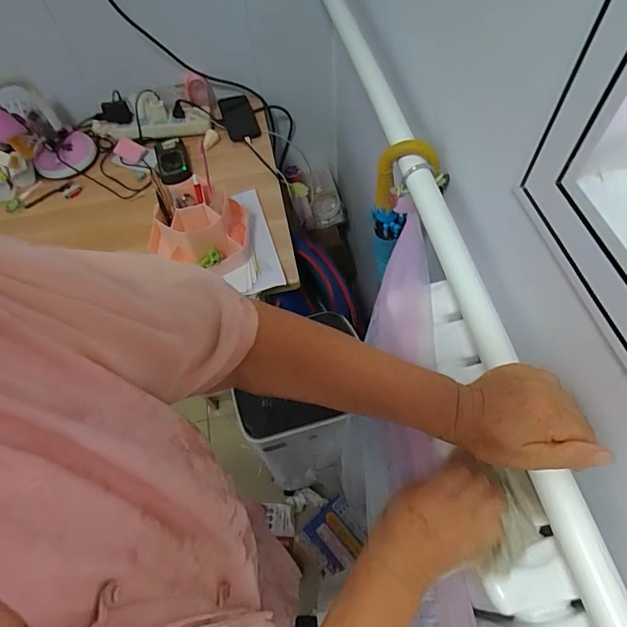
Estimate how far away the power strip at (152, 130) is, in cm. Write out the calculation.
Edges: (94, 130), (210, 122)
True size ≈ 27.7 cm
Size in the image = √((210 - 94)² + (130 - 122)²) = 116 px
Focal length ≈ 440 px
Distance from the camera = focal length · true size / size in the image = 440 · 27.7 / 116 = 105.1 cm
